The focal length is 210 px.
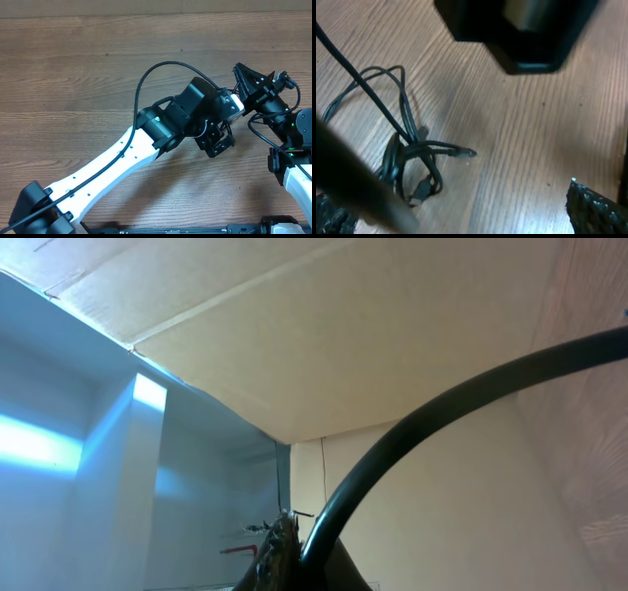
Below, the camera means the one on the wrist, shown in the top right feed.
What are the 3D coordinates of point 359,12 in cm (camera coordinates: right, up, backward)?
(-19.3, 17.9, -35.6)

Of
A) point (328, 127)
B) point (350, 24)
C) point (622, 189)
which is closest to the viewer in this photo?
point (328, 127)

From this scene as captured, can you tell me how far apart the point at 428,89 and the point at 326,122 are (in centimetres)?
14.7

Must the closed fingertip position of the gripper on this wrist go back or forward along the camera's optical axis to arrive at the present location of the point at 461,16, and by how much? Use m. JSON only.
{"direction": "back", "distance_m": 0.038}

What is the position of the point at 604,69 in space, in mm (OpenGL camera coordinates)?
(250, 89, -398)

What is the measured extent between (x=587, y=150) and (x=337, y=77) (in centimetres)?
40.1

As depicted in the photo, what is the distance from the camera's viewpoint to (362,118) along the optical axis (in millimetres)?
295

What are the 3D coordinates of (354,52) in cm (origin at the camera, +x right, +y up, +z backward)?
(-18.5, 10.2, -32.8)

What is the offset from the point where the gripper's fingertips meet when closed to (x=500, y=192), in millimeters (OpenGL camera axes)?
(42, -69, -196)

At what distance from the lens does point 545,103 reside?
352mm

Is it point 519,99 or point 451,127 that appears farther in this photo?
point 519,99

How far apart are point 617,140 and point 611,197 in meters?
0.095

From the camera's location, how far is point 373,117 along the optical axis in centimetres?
29.8

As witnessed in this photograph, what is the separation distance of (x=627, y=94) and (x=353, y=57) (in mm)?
474

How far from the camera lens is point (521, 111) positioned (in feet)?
1.113

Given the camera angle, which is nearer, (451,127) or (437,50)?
(451,127)

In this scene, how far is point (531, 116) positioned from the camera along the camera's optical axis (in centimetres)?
33.9

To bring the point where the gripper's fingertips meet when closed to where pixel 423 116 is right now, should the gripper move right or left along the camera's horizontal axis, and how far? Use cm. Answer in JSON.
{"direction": "left", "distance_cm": 6.9}

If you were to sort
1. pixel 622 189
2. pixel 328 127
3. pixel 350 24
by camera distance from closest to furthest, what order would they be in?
pixel 328 127, pixel 622 189, pixel 350 24

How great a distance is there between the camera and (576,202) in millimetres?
89

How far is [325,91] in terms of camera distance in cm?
30.0

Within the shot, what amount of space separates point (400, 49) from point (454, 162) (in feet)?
0.668

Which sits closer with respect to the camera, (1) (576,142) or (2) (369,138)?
(2) (369,138)

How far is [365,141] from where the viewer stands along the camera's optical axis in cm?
28.5

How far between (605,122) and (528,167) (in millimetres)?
164

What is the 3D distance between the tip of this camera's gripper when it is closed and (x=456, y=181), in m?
0.199

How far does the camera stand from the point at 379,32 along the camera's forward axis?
13.70 inches
